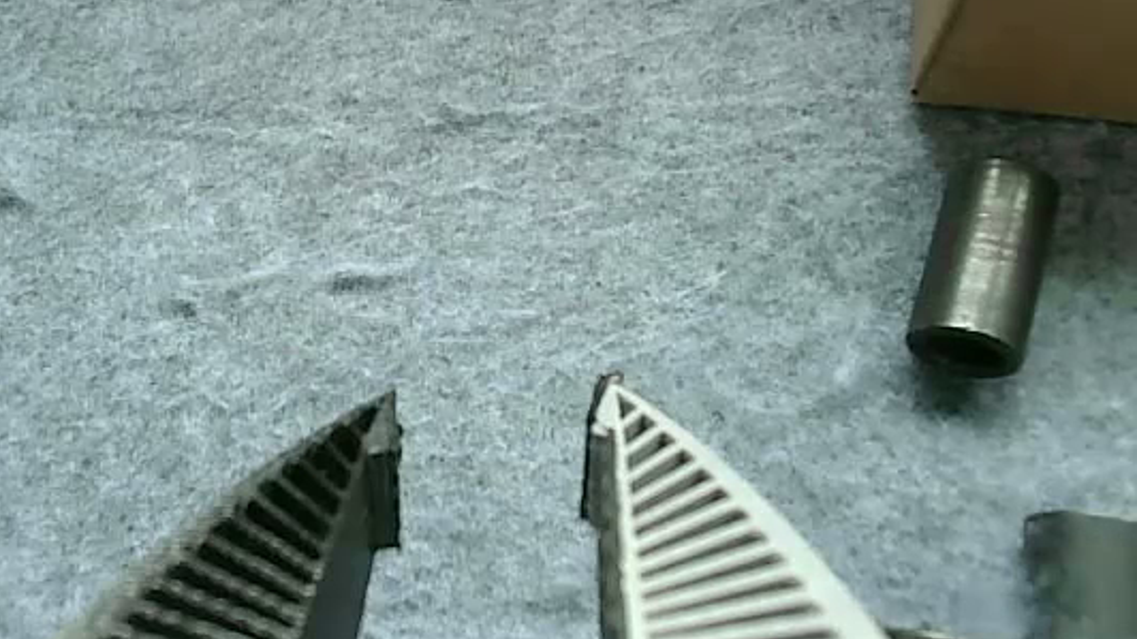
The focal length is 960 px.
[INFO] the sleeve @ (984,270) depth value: 16 cm
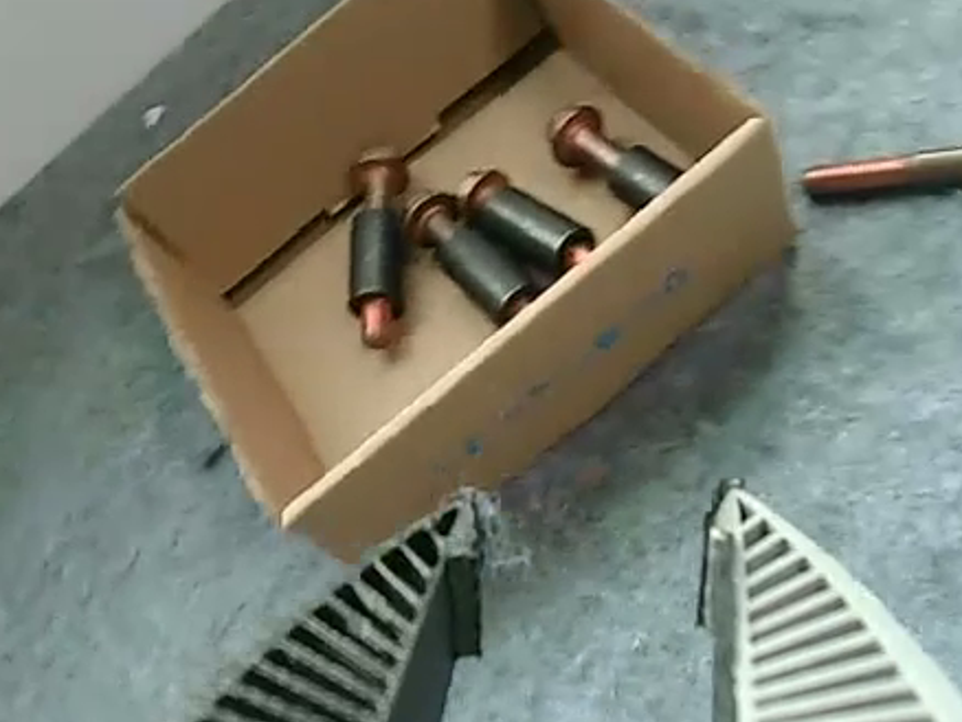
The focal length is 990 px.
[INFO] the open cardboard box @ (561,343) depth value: 25 cm
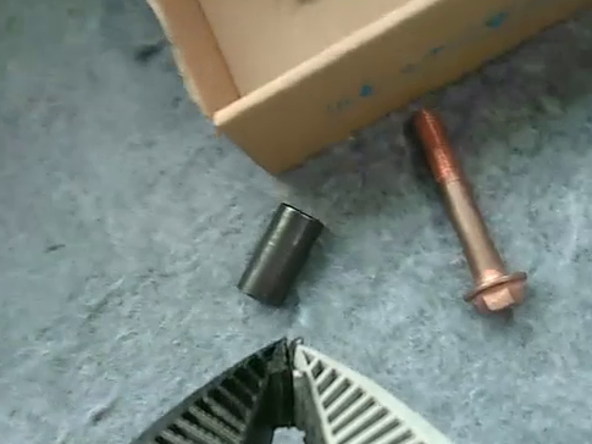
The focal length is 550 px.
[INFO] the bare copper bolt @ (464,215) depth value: 18 cm
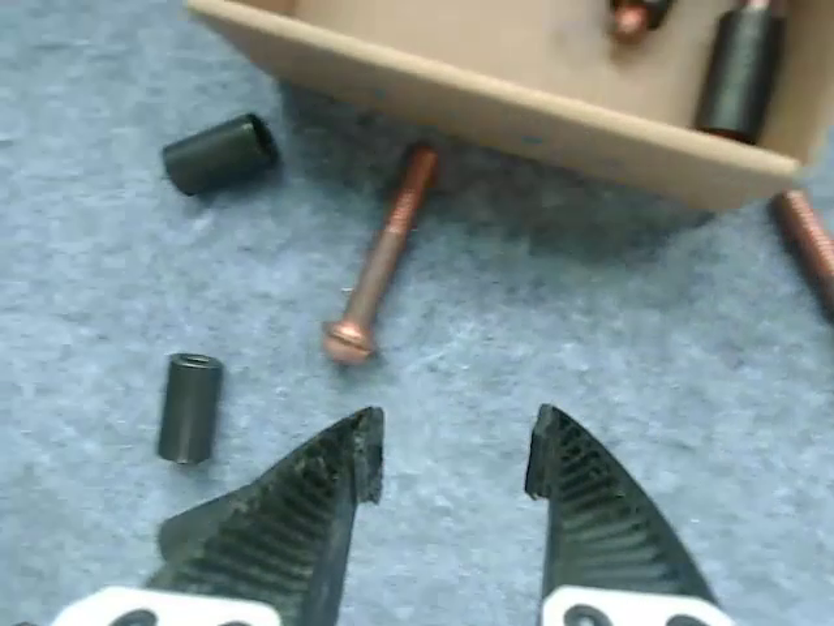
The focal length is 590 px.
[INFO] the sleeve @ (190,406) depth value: 19 cm
